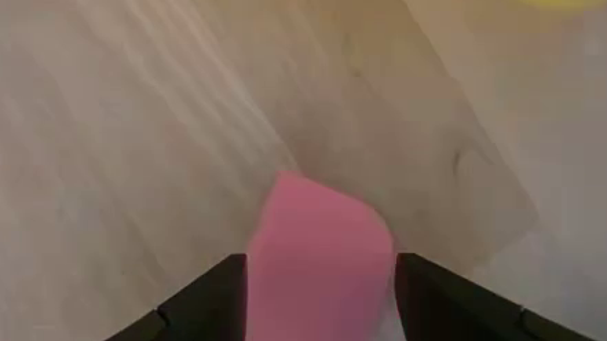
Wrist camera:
closer one (point (511,212), point (194,311)): point (194,311)
point (470,244) distance to camera: 13.1 cm
distance from point (511,212) to point (504,272): 1.8 cm
